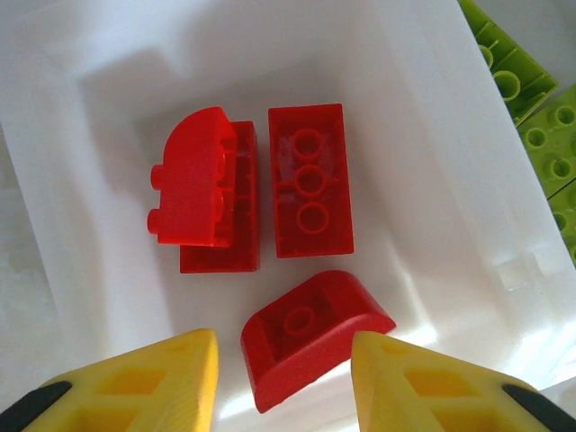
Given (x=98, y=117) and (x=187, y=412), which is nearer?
(x=187, y=412)

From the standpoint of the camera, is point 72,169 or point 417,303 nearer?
point 72,169

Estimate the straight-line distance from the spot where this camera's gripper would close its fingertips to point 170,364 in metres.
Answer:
0.033

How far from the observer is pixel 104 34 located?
0.107 meters

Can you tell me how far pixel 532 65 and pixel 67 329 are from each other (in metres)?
0.197

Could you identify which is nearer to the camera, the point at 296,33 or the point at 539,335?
the point at 539,335

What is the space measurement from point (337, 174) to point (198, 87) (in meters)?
0.071

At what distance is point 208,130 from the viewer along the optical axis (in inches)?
4.73

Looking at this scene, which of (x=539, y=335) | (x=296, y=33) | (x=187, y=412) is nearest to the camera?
(x=187, y=412)

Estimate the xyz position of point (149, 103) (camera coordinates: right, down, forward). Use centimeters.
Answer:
(-5.7, -4.9, 15.1)

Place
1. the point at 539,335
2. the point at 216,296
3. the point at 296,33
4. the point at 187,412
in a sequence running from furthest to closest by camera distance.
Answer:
the point at 216,296
the point at 296,33
the point at 539,335
the point at 187,412

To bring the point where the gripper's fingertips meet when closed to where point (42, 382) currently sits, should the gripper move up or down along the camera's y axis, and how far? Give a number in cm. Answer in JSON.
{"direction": "down", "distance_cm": 4.5}

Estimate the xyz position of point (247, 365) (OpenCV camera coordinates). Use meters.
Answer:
(-0.014, 0.060, 0.144)

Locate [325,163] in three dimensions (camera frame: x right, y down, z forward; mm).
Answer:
(18, -24, 150)

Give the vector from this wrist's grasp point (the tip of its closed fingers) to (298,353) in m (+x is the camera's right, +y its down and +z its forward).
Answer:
(0.005, 0.015, 0.037)

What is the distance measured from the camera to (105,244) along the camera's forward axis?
0.125m

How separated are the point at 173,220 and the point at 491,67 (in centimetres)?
15.0

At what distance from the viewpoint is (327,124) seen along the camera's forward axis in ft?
0.490

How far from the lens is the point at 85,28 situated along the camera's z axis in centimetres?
10.3

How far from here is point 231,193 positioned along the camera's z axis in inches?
5.22

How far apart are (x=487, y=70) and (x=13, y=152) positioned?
5.25 inches

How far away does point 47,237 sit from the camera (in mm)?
99

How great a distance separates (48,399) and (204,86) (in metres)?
0.130

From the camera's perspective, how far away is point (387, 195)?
15.1 cm

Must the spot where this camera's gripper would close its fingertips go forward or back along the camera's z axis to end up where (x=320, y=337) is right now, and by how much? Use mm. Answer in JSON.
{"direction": "forward", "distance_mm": 39}

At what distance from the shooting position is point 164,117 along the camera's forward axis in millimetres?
167

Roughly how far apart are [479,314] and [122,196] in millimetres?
139
